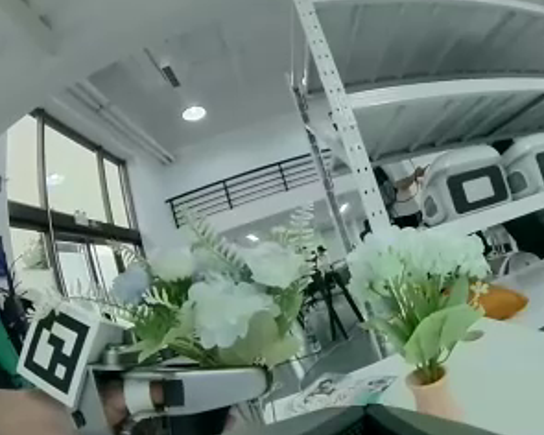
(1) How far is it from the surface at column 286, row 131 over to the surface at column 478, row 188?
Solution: The surface at column 478, row 188 lies at a distance from the surface at column 286, row 131 of about 673.9 centimetres.
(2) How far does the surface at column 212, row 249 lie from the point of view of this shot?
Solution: From where the picture was taken, the surface at column 212, row 249 is about 22.4 centimetres away.
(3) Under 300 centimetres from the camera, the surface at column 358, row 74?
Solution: yes
